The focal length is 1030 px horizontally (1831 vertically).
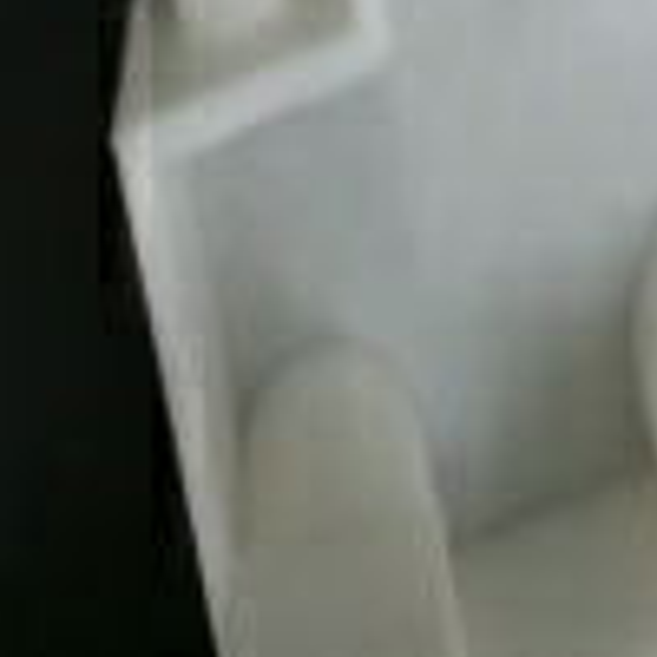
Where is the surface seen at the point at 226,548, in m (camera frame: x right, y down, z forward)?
(-0.014, 0.017, 0.147)

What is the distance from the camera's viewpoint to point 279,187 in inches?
6.28

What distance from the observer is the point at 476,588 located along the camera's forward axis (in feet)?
0.574

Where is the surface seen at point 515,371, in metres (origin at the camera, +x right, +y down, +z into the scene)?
(0.031, 0.004, 0.172)

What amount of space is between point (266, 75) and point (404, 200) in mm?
41

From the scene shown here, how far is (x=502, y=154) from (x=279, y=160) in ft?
0.115

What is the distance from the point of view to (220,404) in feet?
0.511

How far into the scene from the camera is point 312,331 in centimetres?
16.7

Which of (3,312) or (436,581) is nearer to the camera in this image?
(436,581)

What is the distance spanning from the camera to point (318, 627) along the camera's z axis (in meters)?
0.137

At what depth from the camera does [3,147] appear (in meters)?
0.157

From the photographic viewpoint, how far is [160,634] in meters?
0.184

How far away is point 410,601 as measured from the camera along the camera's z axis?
5.42 inches

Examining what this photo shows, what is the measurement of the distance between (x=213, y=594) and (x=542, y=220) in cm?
6.1

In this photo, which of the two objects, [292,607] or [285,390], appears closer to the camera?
[292,607]

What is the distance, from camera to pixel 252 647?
0.138m

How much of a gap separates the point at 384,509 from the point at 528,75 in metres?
0.044

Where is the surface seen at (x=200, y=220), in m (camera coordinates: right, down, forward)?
(-0.020, -0.009, 0.160)

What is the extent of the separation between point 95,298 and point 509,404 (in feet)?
0.223
